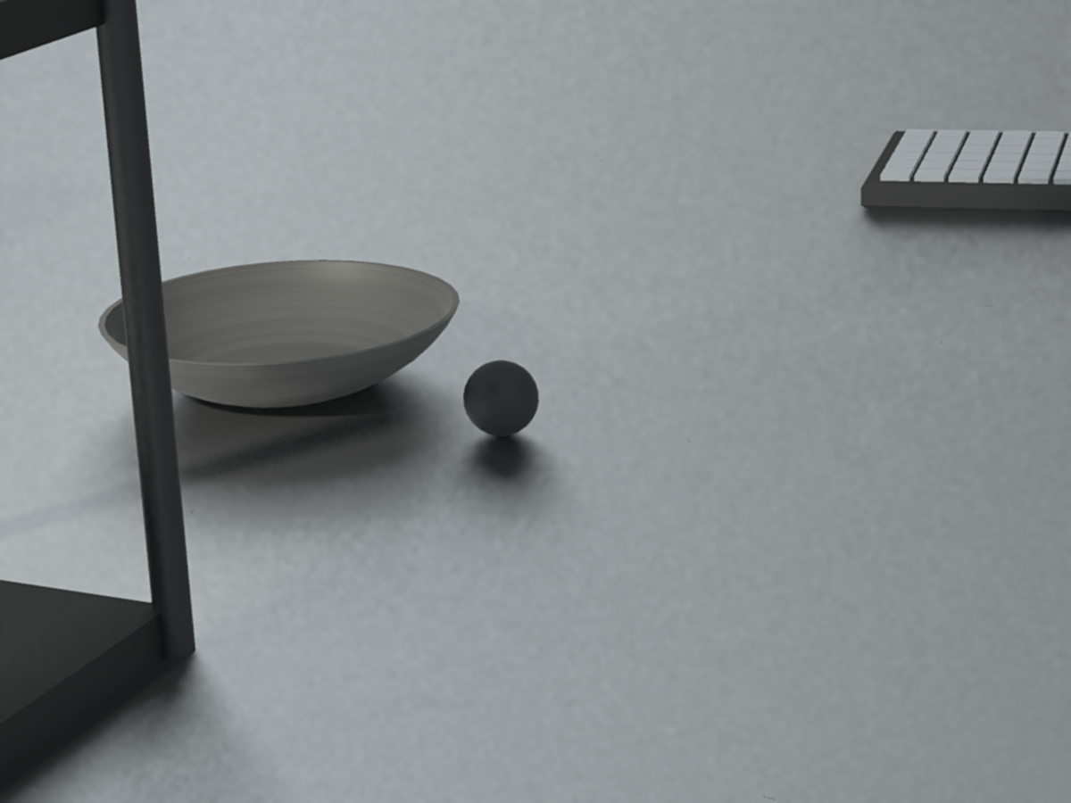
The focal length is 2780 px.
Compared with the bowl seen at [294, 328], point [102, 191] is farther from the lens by 1.0 ft.
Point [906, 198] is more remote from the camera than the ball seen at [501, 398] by 1.1 ft.
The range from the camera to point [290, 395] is 4.1 ft.
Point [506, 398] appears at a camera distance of 3.9 ft.
